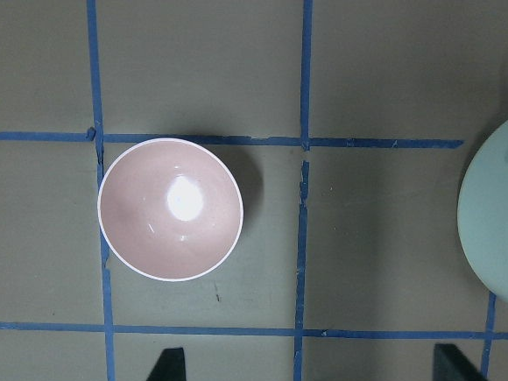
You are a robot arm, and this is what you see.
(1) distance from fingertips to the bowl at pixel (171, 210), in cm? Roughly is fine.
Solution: 35 cm.
